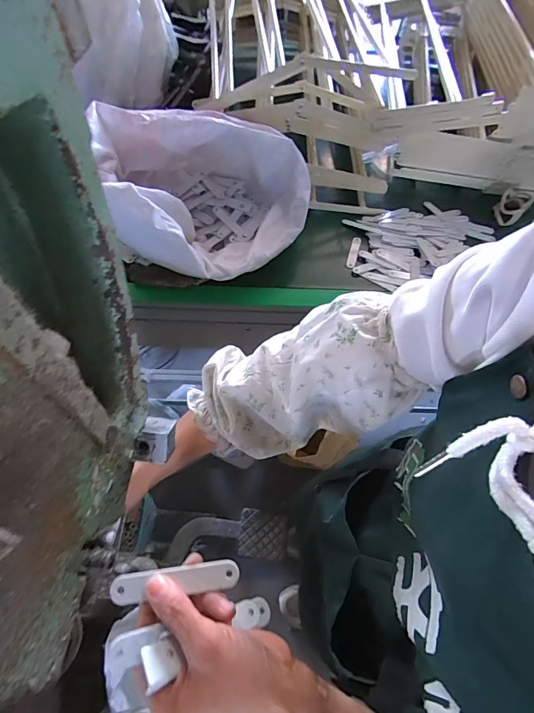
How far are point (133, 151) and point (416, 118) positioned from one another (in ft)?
1.796

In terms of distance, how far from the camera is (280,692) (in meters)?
0.239

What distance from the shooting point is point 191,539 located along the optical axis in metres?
1.098

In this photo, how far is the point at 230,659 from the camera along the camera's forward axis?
242 mm

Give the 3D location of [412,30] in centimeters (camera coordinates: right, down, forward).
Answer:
(41.6, -93.1, 110.5)

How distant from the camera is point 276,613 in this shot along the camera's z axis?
119.8 centimetres

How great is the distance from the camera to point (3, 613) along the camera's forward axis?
0.105 metres

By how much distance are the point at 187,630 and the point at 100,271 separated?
9.02 inches

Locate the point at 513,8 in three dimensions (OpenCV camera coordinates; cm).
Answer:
(67.7, -95.7, 106.3)

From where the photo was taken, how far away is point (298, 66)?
69.5 cm

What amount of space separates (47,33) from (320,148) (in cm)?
90.0

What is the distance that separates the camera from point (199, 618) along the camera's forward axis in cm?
25.5

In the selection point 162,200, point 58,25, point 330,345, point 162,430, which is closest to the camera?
point 58,25

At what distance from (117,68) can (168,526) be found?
1195 millimetres

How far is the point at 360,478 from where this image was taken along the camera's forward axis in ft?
1.523

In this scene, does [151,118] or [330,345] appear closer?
[330,345]

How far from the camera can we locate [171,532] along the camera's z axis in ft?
3.929

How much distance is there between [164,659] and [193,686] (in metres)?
0.025

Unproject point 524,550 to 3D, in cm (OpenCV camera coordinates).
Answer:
(9.9, 7.4, 14.8)

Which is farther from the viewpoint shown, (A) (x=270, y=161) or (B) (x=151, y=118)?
(A) (x=270, y=161)

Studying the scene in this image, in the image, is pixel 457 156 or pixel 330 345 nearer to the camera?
pixel 330 345

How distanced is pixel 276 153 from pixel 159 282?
325mm

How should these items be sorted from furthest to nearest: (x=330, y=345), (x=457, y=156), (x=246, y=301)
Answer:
(x=457, y=156) > (x=246, y=301) > (x=330, y=345)
